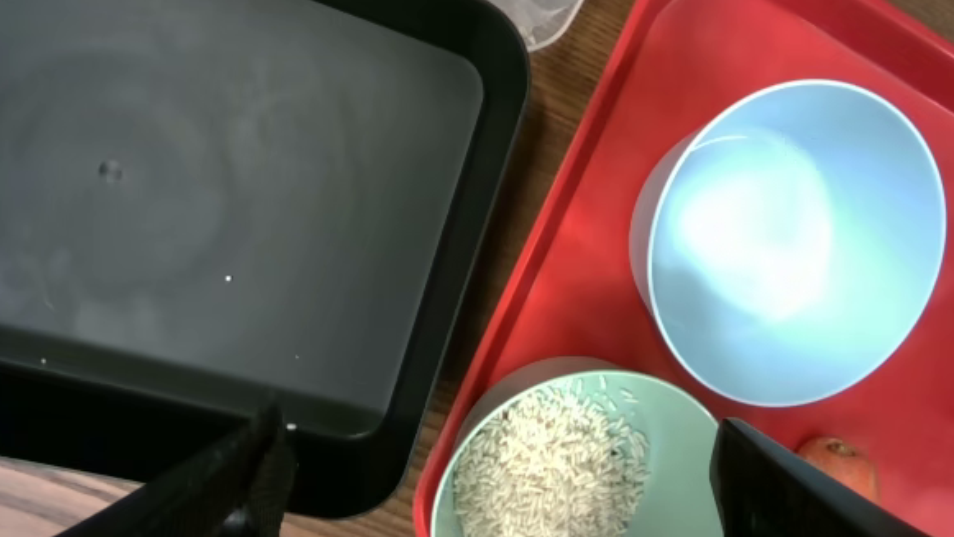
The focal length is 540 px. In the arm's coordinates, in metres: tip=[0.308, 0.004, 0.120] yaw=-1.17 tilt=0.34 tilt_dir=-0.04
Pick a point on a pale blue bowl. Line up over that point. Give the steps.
Pale blue bowl: at (787, 242)
Where the gripper would land: (460, 315)
Error right in the image ≈ 0.151 m
Error up in the image ≈ 0.018 m
Image right, in the arm's axes = (cos(yaw), sin(yaw)) = (cos(-1.17), sin(-1.17)) = (0.390, -0.921)
Image up, in the arm's axes = (-sin(yaw), cos(yaw)) = (0.921, 0.390)
Move = error right * image right + error up * image up = 0.151 * (0.390, -0.921) + 0.018 * (0.921, 0.390) = (0.075, -0.132) m
New position = tip + move = (0.308, 0.004) + (0.075, -0.132) = (0.383, -0.128) m
Distance to move = sqrt(0.075^2 + (-0.132)^2) = 0.152 m
Lined up to begin with (within 0.02 m)? 0.152 >= 0.02, so no
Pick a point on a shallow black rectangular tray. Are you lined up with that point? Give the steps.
Shallow black rectangular tray: at (104, 404)
Where the gripper would land: (460, 315)
Error right in the image ≈ -0.137 m
Error up in the image ≈ -0.041 m
Image right, in the arm's axes = (cos(yaw), sin(yaw)) = (cos(-1.17), sin(-1.17)) = (0.390, -0.921)
Image up, in the arm's axes = (-sin(yaw), cos(yaw)) = (0.921, 0.390)
Move = error right * image right + error up * image up = -0.137 * (0.390, -0.921) + (-0.041) * (0.921, 0.390) = (-0.091, 0.110) m
New position = tip + move = (0.308, 0.004) + (-0.091, 0.110) = (0.217, 0.114) m
Distance to move = sqrt((-0.091)^2 + 0.110^2) = 0.143 m
Lined up (within 0.02 m)? 0.143 >= 0.02, so no
